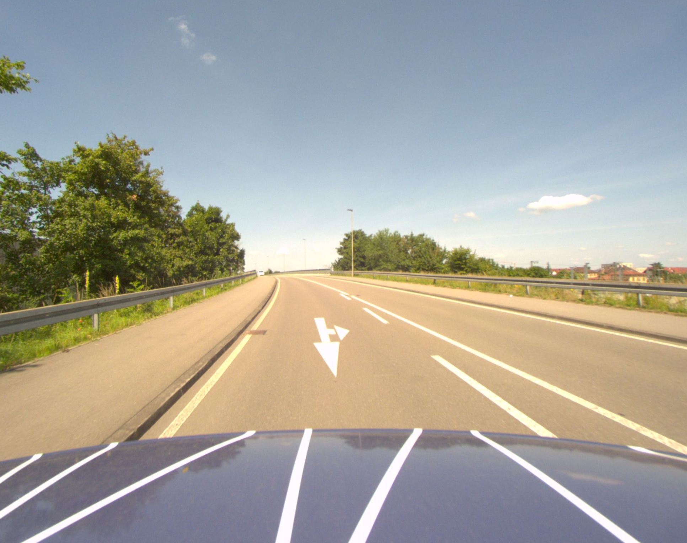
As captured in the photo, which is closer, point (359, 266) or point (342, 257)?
point (359, 266)

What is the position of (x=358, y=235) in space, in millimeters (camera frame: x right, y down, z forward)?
(2315, -6207, 56199)

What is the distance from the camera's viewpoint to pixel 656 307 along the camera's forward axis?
9.73 m

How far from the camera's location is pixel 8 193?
8583 mm

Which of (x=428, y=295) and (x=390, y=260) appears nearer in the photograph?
(x=428, y=295)

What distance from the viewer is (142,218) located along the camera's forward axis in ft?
41.4

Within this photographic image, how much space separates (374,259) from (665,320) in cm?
2943

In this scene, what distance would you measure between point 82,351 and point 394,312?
8854 millimetres

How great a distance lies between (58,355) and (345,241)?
50240 mm

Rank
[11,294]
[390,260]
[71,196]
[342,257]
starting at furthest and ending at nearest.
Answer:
[342,257] → [390,260] → [71,196] → [11,294]

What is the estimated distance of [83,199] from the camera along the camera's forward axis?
37.9ft

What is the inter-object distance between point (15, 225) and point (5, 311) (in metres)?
2.92

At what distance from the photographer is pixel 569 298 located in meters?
12.1

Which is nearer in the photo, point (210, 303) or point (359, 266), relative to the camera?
point (210, 303)

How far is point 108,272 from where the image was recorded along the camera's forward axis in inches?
414

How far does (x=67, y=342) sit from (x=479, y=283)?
16019 millimetres

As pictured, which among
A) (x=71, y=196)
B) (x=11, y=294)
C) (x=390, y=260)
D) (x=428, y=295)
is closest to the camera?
(x=11, y=294)

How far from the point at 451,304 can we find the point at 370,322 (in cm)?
512

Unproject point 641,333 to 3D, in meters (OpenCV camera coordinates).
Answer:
(6.11, 1.28, 7.47)

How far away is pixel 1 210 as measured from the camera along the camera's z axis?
31.2ft

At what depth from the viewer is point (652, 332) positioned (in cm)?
763

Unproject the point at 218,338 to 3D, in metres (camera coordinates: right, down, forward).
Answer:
(-2.80, 1.48, 6.97)

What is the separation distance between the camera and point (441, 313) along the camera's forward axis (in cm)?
1103
